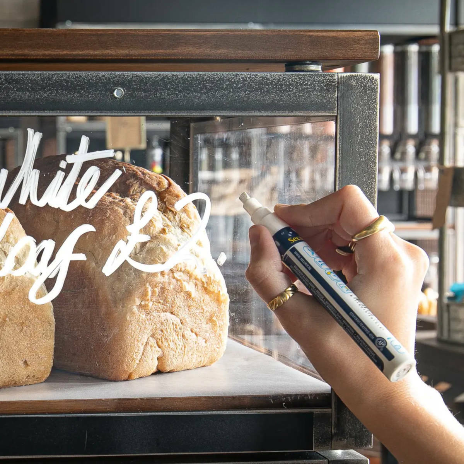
> Length of the straight line joining the crusty bread loaf at 132,295 and the metal bolt at 303,67? A rough figure will do.
22 cm
> The metal bolt at 303,67 — depth? A rough figure will do.
71 cm
> Distance, point 253,337 to point 105,286? A rough figure will do.
12 cm
> Depth estimate for the crusty bread loaf at 132,295, please. A rough figure will do.
71 cm
> What distance separates point 253,337 from the camera? A rough figure will do.
72 cm
> From the viewpoint of this shot, is point 212,162 under 90 cm away? (yes/no)
yes
> Please tell me the depth of point 129,314 as seen from the camera. A rough figure will do.
71 cm
> What is the true 3D distance from point 129,314 to point 212,162? A rough figure will do.
13 cm
